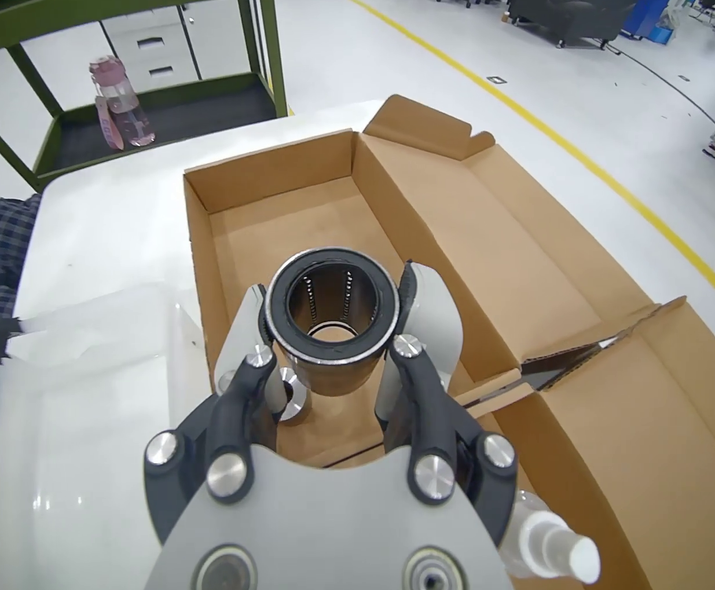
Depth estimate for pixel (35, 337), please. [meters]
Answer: 0.182m
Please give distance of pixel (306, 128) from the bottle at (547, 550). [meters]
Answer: 0.534m
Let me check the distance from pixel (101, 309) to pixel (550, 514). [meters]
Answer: 0.298m
